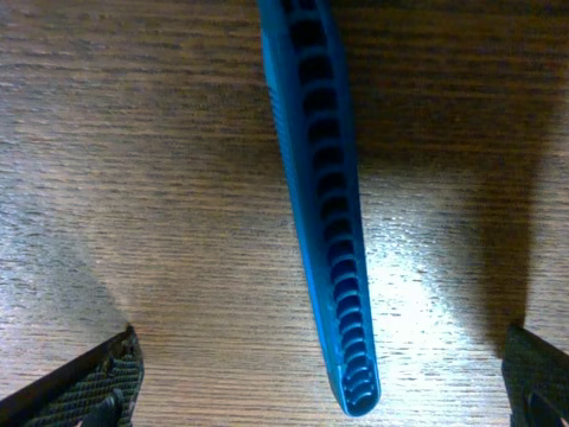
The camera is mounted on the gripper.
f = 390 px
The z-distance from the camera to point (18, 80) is 6.8 cm.
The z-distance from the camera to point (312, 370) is 10.2 cm.
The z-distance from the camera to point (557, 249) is 7.8 cm.
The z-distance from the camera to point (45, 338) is 10.0 cm.
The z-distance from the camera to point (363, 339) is 8.2 cm.
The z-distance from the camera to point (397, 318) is 9.0 cm.
